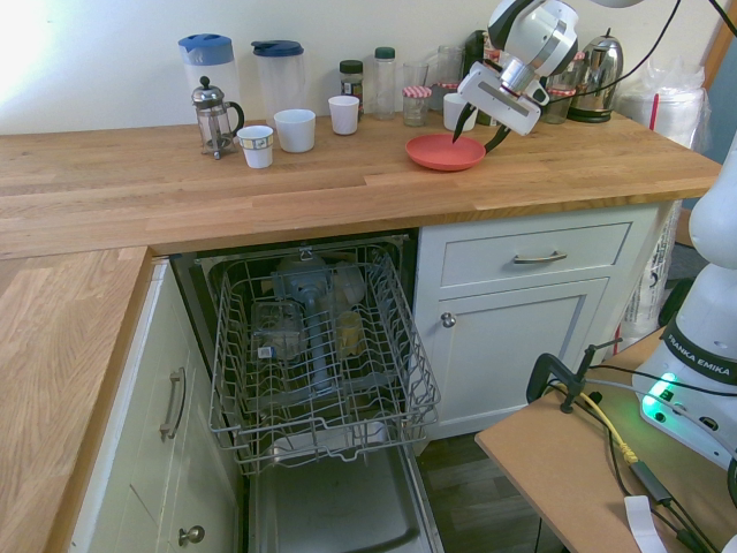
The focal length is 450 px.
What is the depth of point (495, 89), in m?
1.02
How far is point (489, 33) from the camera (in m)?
0.89
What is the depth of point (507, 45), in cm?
88.4
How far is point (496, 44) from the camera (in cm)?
89.3
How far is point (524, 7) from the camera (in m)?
0.81
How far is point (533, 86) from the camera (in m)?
0.99
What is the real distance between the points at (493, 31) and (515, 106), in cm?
20.8
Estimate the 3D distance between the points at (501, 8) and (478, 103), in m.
0.21
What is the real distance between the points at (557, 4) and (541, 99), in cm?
18.4
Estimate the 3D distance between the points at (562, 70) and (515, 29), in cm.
13.0
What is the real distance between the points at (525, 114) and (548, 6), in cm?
21.6
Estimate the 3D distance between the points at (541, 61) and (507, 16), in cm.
11.1
